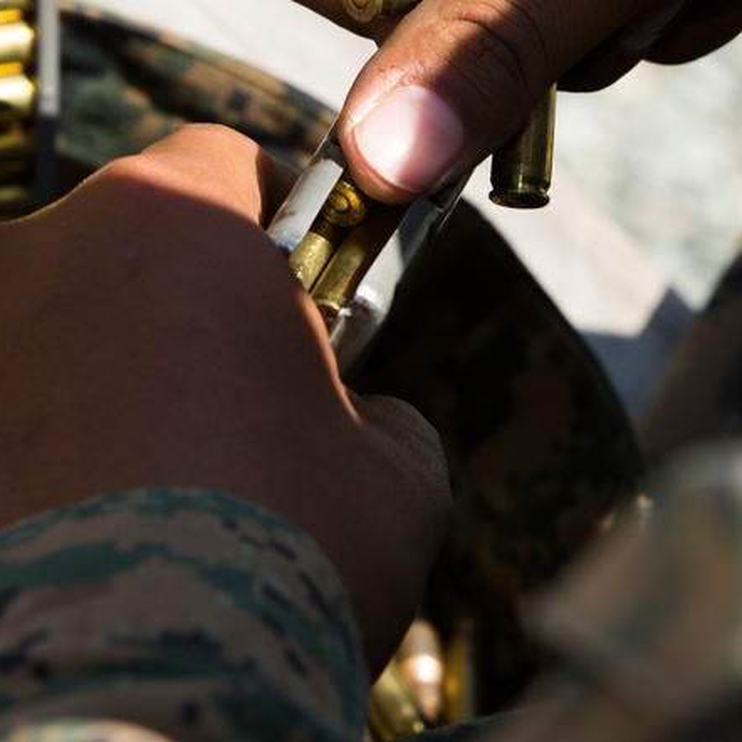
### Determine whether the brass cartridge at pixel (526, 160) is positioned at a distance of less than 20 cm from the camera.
no

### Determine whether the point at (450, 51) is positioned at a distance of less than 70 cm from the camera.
yes

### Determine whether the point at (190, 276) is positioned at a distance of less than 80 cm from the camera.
yes

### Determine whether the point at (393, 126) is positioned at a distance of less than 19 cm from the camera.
no

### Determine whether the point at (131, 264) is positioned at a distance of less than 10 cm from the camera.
no

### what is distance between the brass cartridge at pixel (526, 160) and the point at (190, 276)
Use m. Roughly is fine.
0.08

